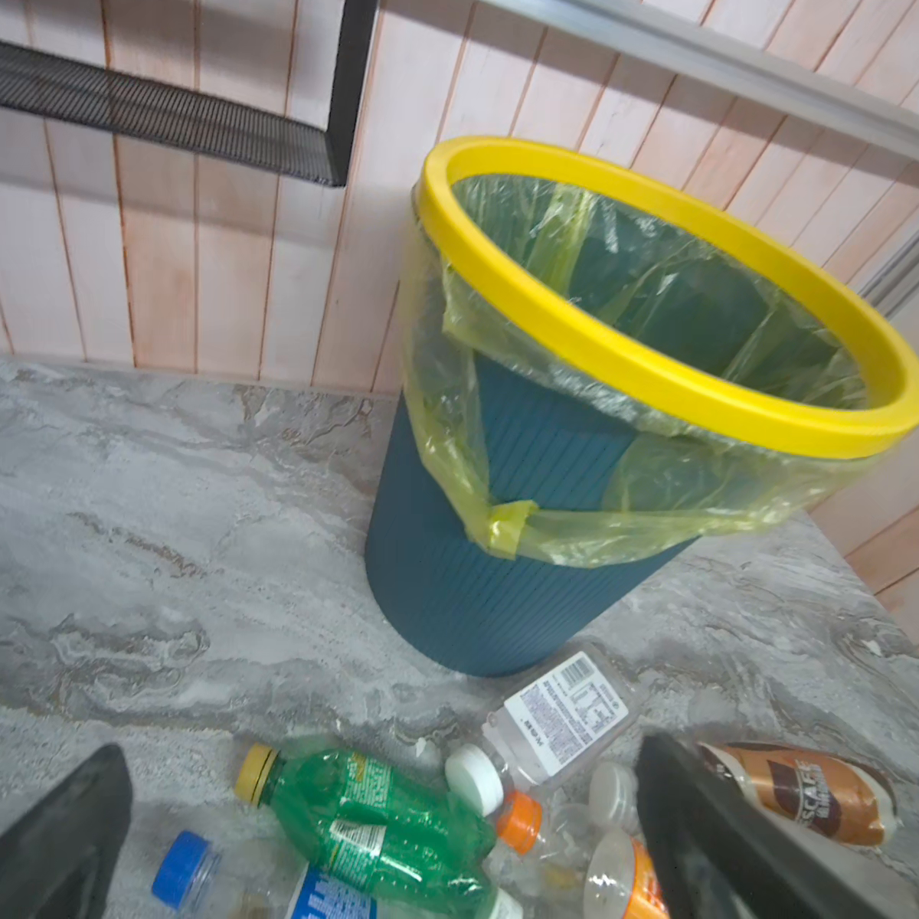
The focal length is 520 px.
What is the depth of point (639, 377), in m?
0.190
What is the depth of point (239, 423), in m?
0.540
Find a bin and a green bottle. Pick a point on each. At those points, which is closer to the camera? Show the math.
Bin: pixel (655, 384), depth ~ 18.9 cm
Green bottle: pixel (395, 837), depth ~ 29.8 cm
Depths: 18.9 < 29.8
Closer to the camera: bin
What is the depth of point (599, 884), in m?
0.310
